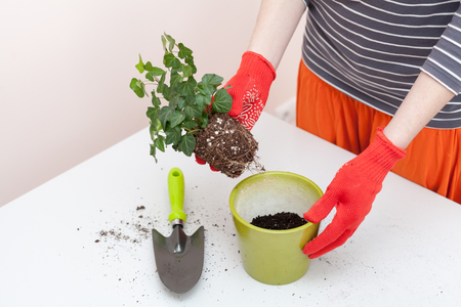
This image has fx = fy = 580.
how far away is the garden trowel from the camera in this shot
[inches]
approximately 35.8 in
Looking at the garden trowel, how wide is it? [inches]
approximately 3.0 in
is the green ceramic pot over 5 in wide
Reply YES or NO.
YES
